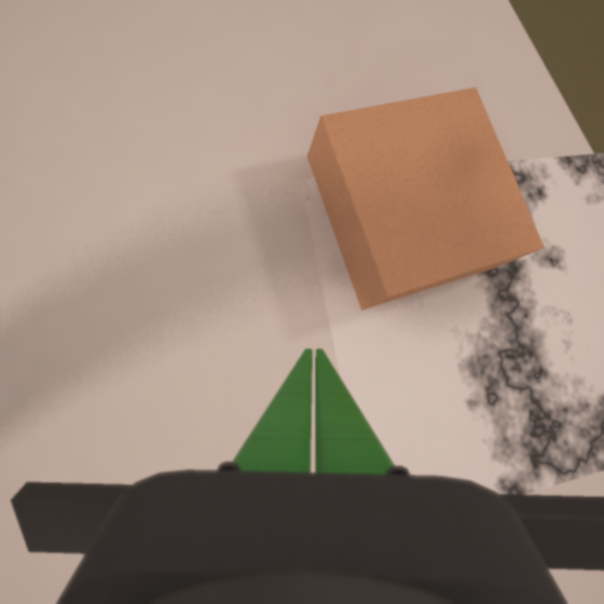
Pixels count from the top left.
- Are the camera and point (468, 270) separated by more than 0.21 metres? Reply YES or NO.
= YES
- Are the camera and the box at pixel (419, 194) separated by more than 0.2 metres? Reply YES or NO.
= YES
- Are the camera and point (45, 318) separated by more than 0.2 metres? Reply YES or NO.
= YES
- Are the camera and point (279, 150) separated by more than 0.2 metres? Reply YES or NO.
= YES
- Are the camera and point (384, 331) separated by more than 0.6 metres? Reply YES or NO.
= NO
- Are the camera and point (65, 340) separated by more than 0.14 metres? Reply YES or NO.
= YES
